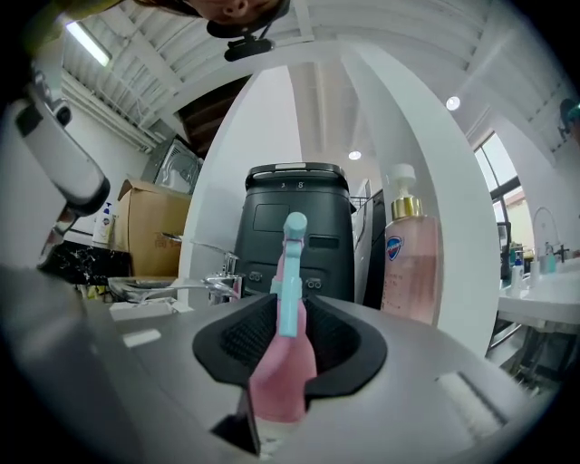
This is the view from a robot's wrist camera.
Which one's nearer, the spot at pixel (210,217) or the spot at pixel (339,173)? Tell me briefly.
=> The spot at pixel (339,173) sits closer.
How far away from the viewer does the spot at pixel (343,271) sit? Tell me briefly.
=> 487 mm from the camera.
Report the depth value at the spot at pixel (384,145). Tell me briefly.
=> The camera is 358 mm from the spot at pixel (384,145).
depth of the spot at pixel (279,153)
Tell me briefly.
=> Its depth is about 1548 mm.
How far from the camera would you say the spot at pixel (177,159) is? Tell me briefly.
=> The depth is 1070 mm.
